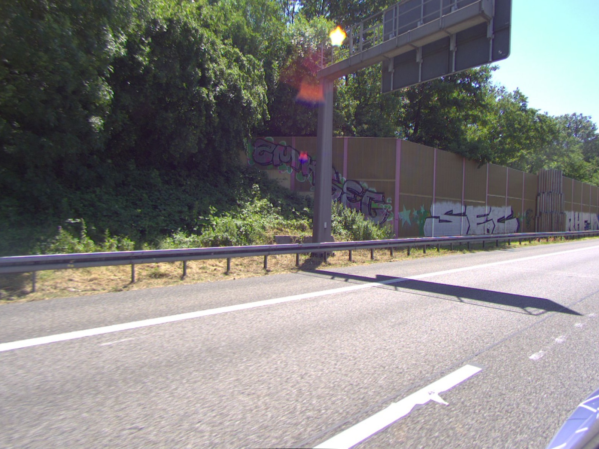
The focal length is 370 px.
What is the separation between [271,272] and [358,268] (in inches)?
111

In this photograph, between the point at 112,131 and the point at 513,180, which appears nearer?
the point at 112,131

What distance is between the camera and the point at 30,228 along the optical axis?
10.1 metres

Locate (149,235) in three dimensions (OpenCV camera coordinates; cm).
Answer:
(-484, 33, 1186)

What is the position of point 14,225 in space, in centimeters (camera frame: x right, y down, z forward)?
(-797, 3, 1025)

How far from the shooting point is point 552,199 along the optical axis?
1441 inches

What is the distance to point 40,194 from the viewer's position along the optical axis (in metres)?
10.7

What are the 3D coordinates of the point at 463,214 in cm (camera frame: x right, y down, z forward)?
(1154, -67, 2635)

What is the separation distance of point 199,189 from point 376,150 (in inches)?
418

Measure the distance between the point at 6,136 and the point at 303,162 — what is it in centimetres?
1389

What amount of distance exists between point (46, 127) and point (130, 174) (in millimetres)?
2944

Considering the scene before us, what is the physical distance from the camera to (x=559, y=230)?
98.4ft

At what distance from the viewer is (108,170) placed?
14.7 metres

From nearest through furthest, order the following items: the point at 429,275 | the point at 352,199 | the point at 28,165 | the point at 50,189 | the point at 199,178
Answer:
the point at 429,275 < the point at 50,189 < the point at 28,165 < the point at 199,178 < the point at 352,199

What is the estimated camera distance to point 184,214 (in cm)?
1312

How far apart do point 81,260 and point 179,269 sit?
2.85m

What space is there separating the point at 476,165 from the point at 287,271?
72.6 ft

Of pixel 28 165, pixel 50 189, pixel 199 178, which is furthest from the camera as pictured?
pixel 199 178

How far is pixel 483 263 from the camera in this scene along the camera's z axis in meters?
12.9

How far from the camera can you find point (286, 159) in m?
21.3

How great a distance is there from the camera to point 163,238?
39.3ft

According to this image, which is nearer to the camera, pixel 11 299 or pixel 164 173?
pixel 11 299
